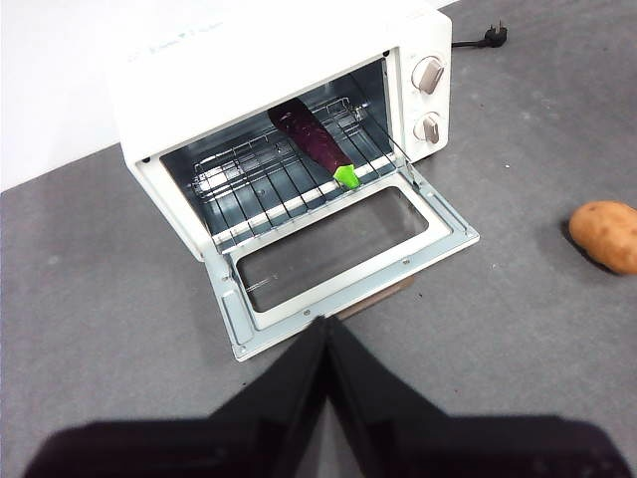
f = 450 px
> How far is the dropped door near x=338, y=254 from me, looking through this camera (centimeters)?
Roughly 57.2 centimeters
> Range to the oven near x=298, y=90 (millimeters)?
Roughly 445 millimeters
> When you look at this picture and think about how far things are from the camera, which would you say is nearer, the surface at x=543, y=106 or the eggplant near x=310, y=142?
The eggplant near x=310, y=142
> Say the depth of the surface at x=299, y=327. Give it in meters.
Roughly 0.471 meters
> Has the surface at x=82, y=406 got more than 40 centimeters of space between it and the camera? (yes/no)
Yes
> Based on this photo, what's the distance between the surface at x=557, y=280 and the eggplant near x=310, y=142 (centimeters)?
Roughly 31.7 centimeters
